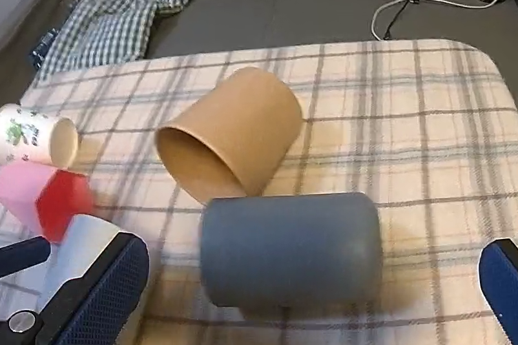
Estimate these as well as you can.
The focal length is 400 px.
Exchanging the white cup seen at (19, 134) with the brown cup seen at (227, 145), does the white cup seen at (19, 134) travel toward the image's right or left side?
Right.

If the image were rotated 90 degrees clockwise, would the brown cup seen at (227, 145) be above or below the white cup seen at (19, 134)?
Below.

